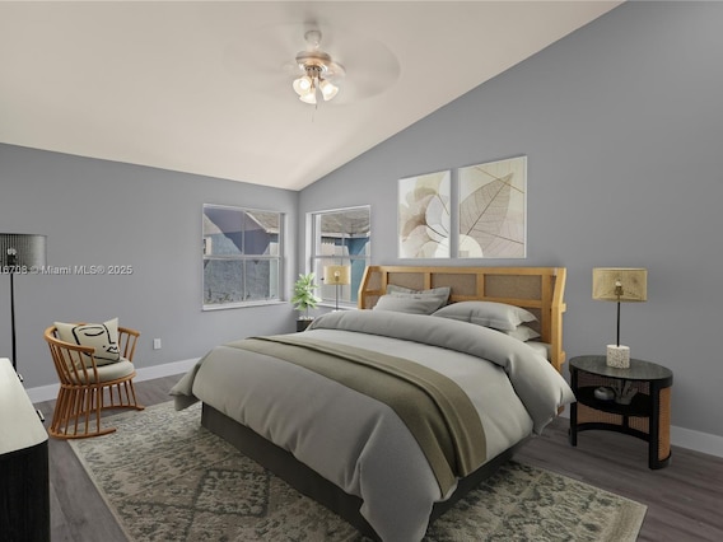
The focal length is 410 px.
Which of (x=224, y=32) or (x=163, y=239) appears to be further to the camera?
(x=163, y=239)

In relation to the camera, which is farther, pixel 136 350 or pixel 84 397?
pixel 136 350

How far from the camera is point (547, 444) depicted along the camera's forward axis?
2.83 meters

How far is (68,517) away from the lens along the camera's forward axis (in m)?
2.09

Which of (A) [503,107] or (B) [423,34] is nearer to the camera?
(B) [423,34]

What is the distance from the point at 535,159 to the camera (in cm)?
349

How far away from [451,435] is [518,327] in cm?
171

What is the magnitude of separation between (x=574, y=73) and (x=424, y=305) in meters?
2.28

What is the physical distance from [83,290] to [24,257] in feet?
3.91

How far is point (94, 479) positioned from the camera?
7.97 feet

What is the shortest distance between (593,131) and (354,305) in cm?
329

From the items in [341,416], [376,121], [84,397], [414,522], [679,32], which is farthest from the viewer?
[376,121]

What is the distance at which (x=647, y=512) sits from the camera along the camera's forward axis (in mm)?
2043

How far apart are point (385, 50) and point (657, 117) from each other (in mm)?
2014

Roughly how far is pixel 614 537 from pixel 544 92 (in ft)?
10.4

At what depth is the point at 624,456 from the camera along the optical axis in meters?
2.65

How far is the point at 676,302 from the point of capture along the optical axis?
2.79m

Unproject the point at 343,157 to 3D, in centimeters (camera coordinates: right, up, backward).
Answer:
(-22, 137, -498)

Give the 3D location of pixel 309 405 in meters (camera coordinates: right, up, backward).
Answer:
(-0.26, -0.67, -2.09)

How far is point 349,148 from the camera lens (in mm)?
4770

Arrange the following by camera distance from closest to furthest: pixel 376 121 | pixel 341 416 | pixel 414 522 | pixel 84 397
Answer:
pixel 414 522, pixel 341 416, pixel 84 397, pixel 376 121

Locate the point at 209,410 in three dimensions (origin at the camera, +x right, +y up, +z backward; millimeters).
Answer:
(-1099, -1009, -3050)

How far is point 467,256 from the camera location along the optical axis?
3.97 metres
